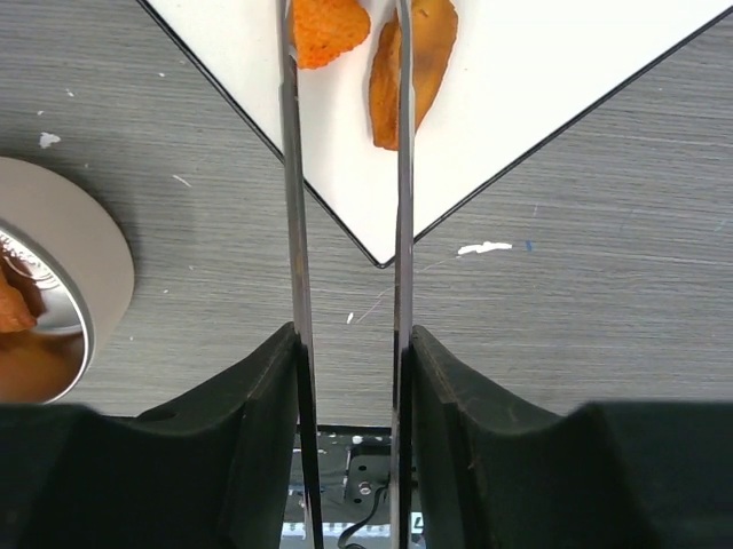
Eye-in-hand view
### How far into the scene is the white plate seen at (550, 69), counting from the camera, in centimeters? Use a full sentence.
The white plate seen at (550, 69) has a depth from the camera of 20.1 cm.

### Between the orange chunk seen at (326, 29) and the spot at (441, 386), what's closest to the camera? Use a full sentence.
Depth-wise, of the orange chunk seen at (326, 29) and the spot at (441, 386), the nearer is the spot at (441, 386).

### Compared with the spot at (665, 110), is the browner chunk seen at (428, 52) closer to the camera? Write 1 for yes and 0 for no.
1

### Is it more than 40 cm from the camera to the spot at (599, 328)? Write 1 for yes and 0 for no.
0

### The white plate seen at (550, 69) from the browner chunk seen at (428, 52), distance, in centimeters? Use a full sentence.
The 3D distance between the white plate seen at (550, 69) and the browner chunk seen at (428, 52) comes to 5.9 cm.

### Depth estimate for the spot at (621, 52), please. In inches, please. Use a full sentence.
In this image, the depth of the spot at (621, 52) is roughly 7.8 in.

